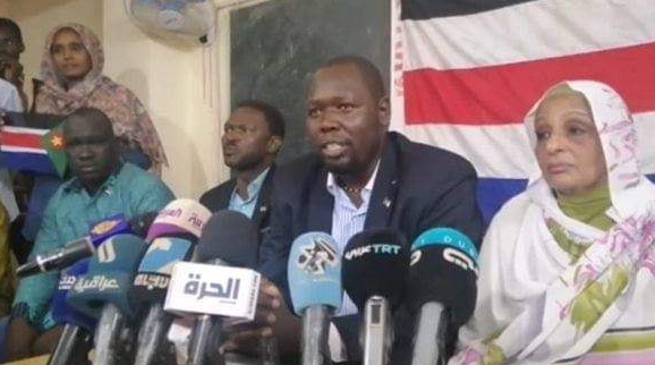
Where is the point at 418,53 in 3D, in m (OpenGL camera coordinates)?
(0.29, 0.41, -2.61)

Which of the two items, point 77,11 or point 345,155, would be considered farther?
point 77,11

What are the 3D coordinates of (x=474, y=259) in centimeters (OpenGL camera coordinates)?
(22, -12, -124)

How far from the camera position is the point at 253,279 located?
115 centimetres

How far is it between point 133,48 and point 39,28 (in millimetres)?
1040

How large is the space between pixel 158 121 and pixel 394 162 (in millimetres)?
2074

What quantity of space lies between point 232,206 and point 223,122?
0.88 meters

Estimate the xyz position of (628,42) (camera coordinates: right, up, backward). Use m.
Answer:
(0.78, 0.36, -2.10)

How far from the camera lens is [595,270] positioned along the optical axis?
1.47 m

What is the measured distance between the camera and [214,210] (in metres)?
2.64

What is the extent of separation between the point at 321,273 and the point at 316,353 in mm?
122

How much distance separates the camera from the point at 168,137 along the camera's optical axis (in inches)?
139

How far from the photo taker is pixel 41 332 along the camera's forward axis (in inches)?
99.1

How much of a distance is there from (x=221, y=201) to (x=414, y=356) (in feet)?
5.58

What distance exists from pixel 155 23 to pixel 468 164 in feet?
6.84

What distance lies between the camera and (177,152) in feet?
11.6

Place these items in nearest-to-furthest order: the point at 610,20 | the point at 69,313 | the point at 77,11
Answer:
the point at 69,313 < the point at 610,20 < the point at 77,11

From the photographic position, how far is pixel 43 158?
9.54ft

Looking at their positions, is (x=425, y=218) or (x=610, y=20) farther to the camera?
(x=610, y=20)

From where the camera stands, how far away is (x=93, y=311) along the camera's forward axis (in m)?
1.43

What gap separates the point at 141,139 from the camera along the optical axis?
10.2 feet

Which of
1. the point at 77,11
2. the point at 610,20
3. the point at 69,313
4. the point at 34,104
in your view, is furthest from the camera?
the point at 77,11

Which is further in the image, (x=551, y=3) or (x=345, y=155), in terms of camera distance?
(x=551, y=3)
